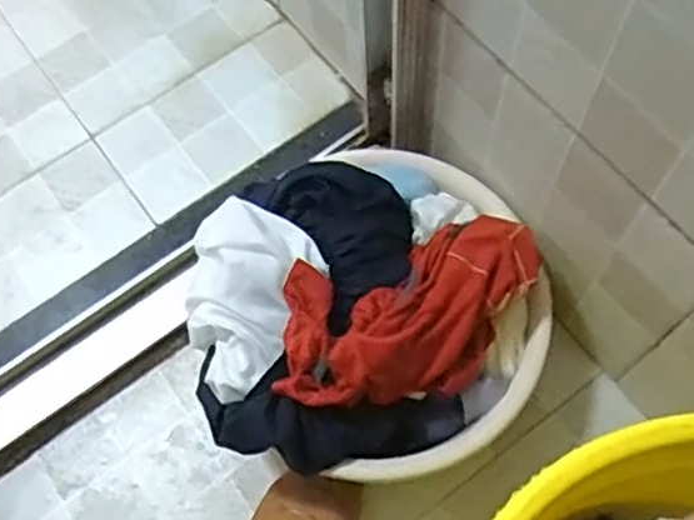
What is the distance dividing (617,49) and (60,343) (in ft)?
2.000

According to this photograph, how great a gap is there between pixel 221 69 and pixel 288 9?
0.361 ft

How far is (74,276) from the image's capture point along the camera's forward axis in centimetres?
85.1

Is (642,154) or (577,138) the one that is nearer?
(642,154)

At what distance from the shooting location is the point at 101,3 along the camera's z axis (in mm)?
1007

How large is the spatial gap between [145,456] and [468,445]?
341mm

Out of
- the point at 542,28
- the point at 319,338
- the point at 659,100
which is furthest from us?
the point at 319,338

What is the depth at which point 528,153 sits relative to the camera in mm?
671

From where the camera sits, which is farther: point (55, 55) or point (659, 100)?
point (55, 55)

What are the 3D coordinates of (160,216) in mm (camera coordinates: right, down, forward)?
(-212, -49, 879)

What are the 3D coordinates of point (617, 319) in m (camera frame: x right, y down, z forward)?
(0.241, 0.053, 0.700)

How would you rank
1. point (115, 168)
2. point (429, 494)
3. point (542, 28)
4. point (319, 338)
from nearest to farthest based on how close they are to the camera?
point (542, 28)
point (319, 338)
point (429, 494)
point (115, 168)

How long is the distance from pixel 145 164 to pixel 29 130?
0.158 m

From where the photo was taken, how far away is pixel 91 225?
0.877 meters

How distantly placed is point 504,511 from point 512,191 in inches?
14.35

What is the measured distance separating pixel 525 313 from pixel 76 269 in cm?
48.5

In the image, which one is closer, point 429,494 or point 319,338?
point 319,338

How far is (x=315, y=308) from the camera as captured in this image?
26.42 inches

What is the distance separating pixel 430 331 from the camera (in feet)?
2.097

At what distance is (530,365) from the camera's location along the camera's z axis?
27.49 inches

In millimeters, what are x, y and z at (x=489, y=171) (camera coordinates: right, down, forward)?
(138, -85, 757)

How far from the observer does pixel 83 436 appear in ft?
2.644

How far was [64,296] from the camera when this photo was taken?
0.841 meters
